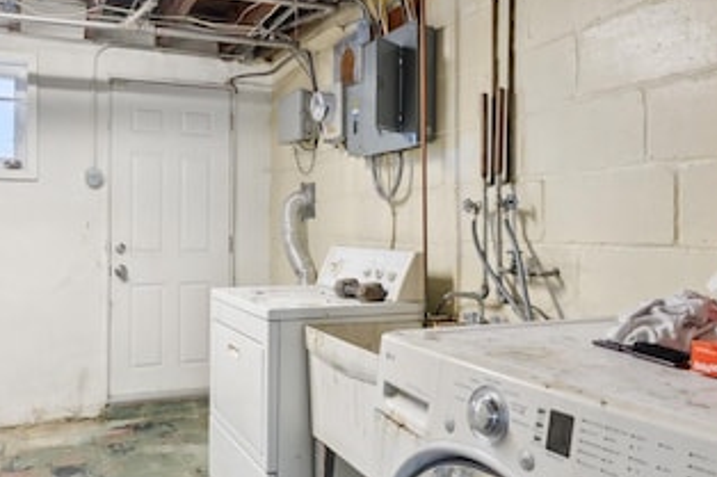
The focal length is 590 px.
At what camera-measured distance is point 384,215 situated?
8.85ft

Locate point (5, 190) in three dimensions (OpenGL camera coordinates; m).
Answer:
(-2.05, 0.28, -3.10)

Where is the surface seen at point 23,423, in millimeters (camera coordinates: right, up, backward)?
(-1964, -1081, -3159)

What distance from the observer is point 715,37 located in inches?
56.8

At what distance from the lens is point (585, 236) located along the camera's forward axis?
176 cm

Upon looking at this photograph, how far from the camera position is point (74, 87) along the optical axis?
10.7 feet

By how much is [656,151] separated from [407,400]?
0.96 m

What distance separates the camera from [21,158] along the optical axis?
3.14 metres

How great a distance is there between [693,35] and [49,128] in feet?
10.2

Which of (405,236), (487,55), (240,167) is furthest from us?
(240,167)

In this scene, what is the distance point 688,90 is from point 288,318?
4.14 ft

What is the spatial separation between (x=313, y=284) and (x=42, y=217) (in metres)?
1.69

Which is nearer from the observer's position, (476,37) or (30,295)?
(476,37)

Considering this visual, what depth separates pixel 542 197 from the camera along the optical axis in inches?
74.7

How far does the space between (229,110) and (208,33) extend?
75 centimetres

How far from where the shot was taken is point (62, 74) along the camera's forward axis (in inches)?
127

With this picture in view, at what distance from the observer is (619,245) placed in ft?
5.45

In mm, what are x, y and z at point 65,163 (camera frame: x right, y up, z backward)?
(-1765, 450, -3255)

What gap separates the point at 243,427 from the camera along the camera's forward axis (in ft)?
6.90

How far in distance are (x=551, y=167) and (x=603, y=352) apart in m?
0.92

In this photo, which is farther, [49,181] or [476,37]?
[49,181]

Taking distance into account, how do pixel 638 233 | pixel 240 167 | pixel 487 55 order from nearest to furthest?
pixel 638 233, pixel 487 55, pixel 240 167

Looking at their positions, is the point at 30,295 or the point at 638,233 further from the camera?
the point at 30,295
